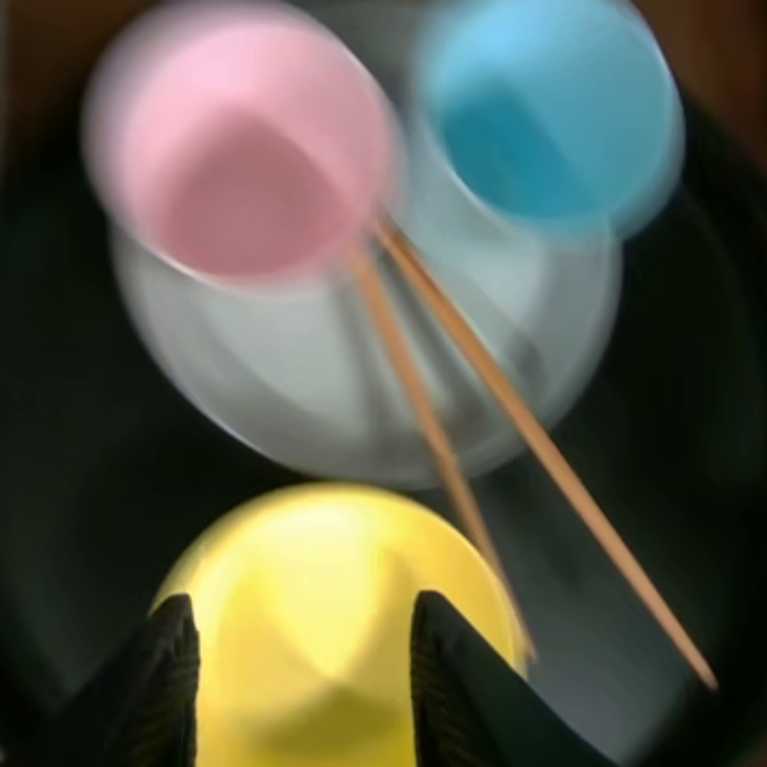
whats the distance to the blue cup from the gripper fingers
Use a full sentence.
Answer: Measured from the fingertips, the blue cup is 0.185 m away.
